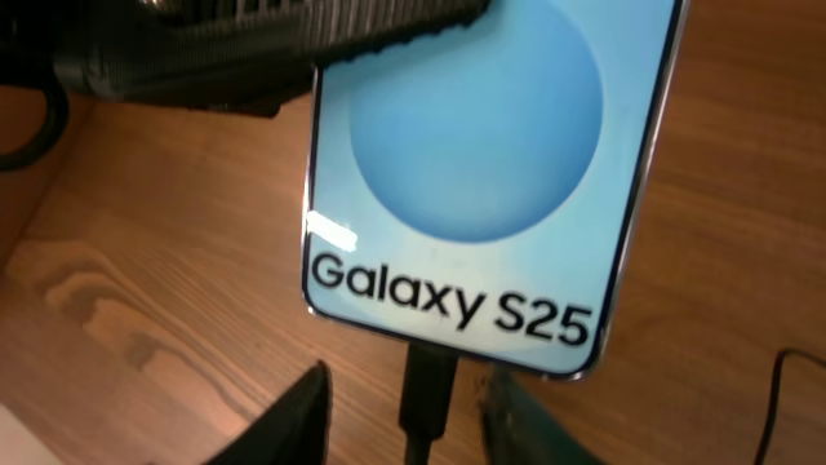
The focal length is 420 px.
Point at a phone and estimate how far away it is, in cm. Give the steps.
Pixel: (485, 127)
Edges: (316, 115), (639, 194)
Size in pixels = √((639 - 316)² + (194 - 115)²) = 333 px
Actual size ≈ 6.9 cm
Depth = focal length × actual size / size in pixels = 420 × 6.9 / 333 = 8.7 cm
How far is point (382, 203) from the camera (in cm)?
9.5
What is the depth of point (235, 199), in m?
0.54
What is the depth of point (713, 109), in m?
0.40
